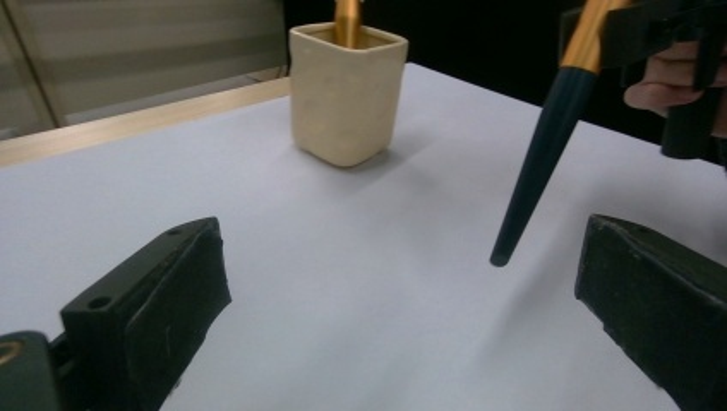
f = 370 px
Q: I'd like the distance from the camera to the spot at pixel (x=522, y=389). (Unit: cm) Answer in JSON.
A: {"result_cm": 19.4}
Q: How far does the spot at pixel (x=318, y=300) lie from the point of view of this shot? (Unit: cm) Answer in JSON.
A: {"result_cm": 22.7}
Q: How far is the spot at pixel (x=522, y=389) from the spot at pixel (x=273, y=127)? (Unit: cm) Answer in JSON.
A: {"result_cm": 32.6}
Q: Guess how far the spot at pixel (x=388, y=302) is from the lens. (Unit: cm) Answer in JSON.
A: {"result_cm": 23.1}
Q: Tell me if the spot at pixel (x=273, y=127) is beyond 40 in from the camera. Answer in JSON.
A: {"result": false}
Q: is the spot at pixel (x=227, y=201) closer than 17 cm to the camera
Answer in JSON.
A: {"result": false}
